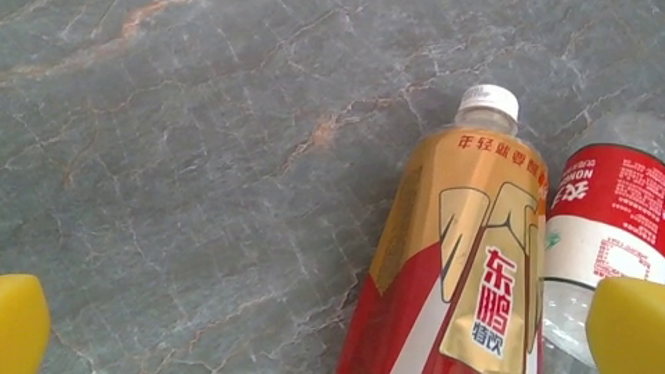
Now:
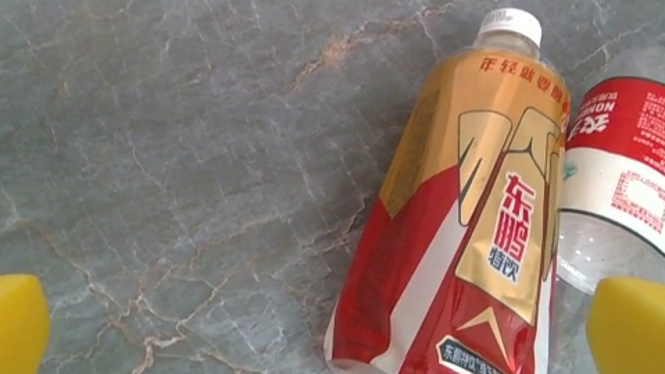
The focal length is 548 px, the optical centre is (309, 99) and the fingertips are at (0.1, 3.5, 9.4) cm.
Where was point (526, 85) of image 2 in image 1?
[502, 161]
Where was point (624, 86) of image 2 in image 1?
[601, 153]
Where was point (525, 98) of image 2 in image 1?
[501, 173]
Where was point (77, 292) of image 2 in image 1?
out of view
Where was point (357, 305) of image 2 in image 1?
out of view
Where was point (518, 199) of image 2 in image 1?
[499, 273]
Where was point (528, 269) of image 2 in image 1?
[512, 342]
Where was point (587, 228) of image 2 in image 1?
[574, 296]
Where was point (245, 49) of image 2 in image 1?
[238, 134]
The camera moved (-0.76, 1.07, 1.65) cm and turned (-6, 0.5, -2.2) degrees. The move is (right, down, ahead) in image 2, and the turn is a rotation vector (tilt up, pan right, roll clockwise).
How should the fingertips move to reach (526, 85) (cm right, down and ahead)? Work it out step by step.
Same point in image 1: (502, 161)
Lens distortion: small
Without the rotation = (502, 161) rotated by (6, -0.5, 2.2) degrees = (494, 110)
Shift in x = 494 − 526 = -32 px
Pixels from centre = 494 − 309 = 185 px
Depth = (focal length × move right − pixels from centre × move ahead) / shift = (548 × (-0.76) − 185 × 1.65) / (-32) = (-416.48 − 305.25) / (-32) = -721.73 / (-32) = 22.6 cm
Right of the camera = (x − centre x) × depth / focal length = (526 − 309) × 22.6 / 548 = 8.9 cm
Down from the camera = (y − centre y) × depth / focal length = (85 − 99) × 22.6 / 548 = -0.6 cm
Offset = (right, down, depth) − fingertips = (8.9, -0.6, 22.6) − (0.1, 3.5, 9.4) = (8.8, -4.1, 13.2) cm
Between the fingers? no
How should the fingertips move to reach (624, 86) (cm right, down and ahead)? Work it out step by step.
Same point in image 1: (601, 153)
Lens distortion: small
Without the rotation = (601, 153) rotated by (6, -0.5, 2.2) degrees = (592, 106)
Shift in x = 592 − 624 = -32 px
Pixels from centre = 592 − 309 = 283 px
Depth = (focal length × move right − pixels from centre × move ahead) / shift = (548 × (-0.76) − 283 × 1.65) / (-32) = (-416.48 − 466.95) / (-32) = -883.43 / (-32) = 27.6 cm
Right of the camera = (x − centre x) × depth / focal length = (624 − 309) × 27.6 / 548 = 15.9 cm
Down from the camera = (y − centre y) × depth / focal length = (86 − 99) × 27.6 / 548 = -0.7 cm
Offset = (right, down, depth) − fingertips = (15.9, -0.7, 27.6) − (0.1, 3.5, 9.4) = (15.8, -4.2, 18.2) cm
Between the fingers? no
